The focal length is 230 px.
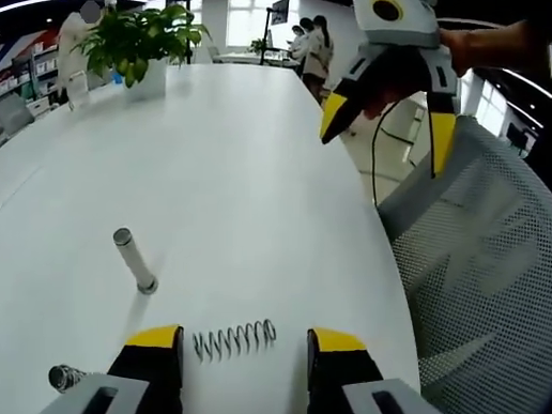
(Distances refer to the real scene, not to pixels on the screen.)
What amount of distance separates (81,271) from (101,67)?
69.9cm

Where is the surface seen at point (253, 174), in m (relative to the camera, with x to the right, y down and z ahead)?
(-0.028, -0.039, 0.274)

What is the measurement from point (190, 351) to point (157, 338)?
0.045 meters

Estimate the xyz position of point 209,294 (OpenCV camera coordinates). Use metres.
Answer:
(-0.047, 0.063, 0.149)

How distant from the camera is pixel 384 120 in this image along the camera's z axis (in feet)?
10.273

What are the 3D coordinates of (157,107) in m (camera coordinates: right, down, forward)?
(-0.288, -0.260, 0.475)

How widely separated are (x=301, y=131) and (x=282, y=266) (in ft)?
1.013

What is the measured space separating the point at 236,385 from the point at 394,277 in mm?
162

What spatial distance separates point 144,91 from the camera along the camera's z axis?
52.7 cm

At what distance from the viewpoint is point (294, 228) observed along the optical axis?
0.699 feet

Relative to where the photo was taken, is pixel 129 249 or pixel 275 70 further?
pixel 275 70

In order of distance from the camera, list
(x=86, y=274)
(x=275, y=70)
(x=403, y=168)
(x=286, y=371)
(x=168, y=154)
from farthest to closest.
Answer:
(x=403, y=168) → (x=275, y=70) → (x=168, y=154) → (x=86, y=274) → (x=286, y=371)

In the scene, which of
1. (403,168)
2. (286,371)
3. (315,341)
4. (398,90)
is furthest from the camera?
(403,168)

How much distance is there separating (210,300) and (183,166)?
0.188m

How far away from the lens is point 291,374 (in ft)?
0.371

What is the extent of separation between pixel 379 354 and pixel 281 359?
74mm

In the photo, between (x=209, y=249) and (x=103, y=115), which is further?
(x=103, y=115)

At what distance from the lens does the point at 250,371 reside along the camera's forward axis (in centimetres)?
11.2

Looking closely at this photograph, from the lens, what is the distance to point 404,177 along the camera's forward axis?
2.141 meters

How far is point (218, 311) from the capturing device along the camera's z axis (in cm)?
14.0

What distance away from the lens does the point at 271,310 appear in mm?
147

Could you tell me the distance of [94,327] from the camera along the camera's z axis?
4.13 inches
